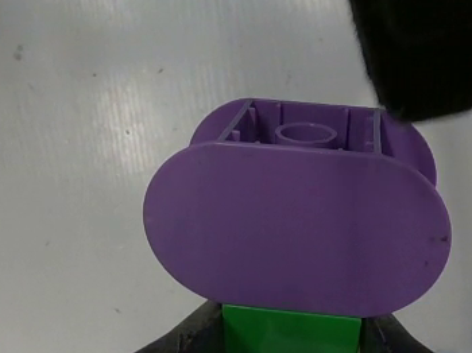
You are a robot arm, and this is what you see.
<question>Ignore everything else; how wide is the purple lego in cm? Answer in a sentence.</question>
<answer>That'd be about 6.0 centimeters.</answer>
<question>Say the depth of the green lego brick seen at column 266, row 340. (in cm) Tell me briefly.</question>
<answer>Roughly 12.7 centimeters from the viewpoint.</answer>
<question>Estimate, in the real 3D scene, the distance from the purple lego seen at column 298, row 206 to the green lego brick seen at column 266, row 340. (in cm) Tell me briefly.</question>
<answer>roughly 3.8 centimeters</answer>
